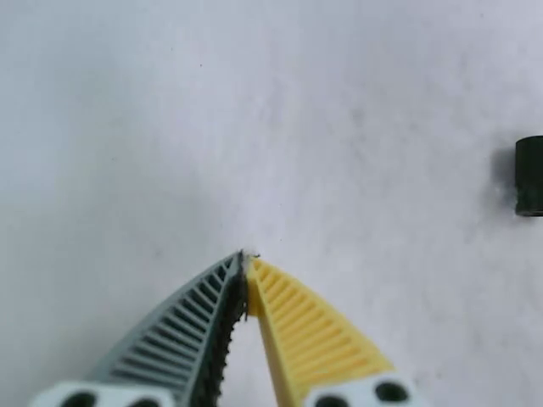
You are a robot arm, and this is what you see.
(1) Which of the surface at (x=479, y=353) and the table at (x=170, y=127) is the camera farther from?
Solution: Out of the surface at (x=479, y=353) and the table at (x=170, y=127), the one further from the camera is the table at (x=170, y=127).
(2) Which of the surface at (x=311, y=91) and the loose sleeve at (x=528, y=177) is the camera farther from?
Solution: Out of the surface at (x=311, y=91) and the loose sleeve at (x=528, y=177), the one further from the camera is the surface at (x=311, y=91).
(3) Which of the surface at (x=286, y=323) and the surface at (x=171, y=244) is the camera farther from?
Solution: Out of the surface at (x=286, y=323) and the surface at (x=171, y=244), the one further from the camera is the surface at (x=171, y=244).
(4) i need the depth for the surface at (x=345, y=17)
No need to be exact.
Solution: Along the camera's viewing axis, the surface at (x=345, y=17) is 197 millimetres out.
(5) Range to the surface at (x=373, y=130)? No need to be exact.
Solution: The distance from the camera to the surface at (x=373, y=130) comes out to 187 millimetres.
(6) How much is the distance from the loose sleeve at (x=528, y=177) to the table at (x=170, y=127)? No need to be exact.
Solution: The Euclidean distance from the loose sleeve at (x=528, y=177) to the table at (x=170, y=127) measures 168 millimetres.
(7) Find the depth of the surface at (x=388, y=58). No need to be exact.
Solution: From the viewpoint of this photo, the surface at (x=388, y=58) is 191 millimetres away.
